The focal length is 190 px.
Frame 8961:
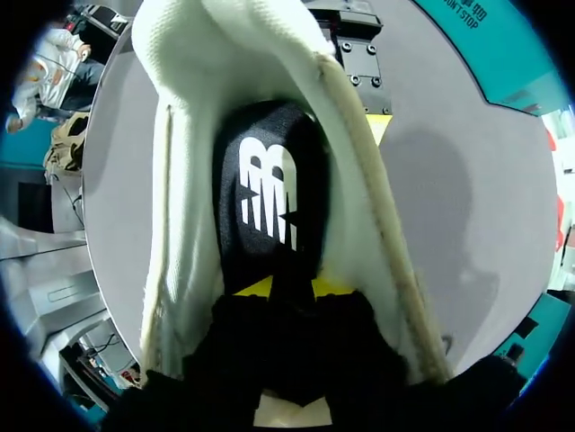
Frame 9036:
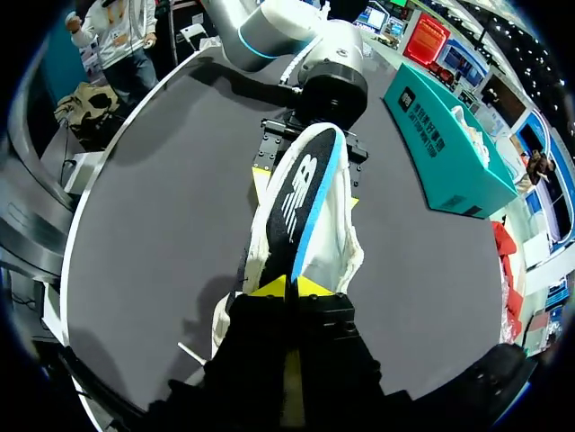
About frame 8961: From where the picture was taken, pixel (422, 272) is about 12.1cm away.
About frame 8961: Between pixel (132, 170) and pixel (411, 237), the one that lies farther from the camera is pixel (132, 170).
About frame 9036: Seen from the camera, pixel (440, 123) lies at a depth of 24.9cm.
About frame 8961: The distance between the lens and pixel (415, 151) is 12.0cm.
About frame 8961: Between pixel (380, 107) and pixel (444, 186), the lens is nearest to pixel (380, 107).
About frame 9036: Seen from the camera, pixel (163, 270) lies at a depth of 17.8cm.
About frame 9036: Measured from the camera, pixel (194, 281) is 18.1cm away.
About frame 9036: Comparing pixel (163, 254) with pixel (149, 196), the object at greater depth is pixel (149, 196).
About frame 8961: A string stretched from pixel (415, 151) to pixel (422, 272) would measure 9.7cm.
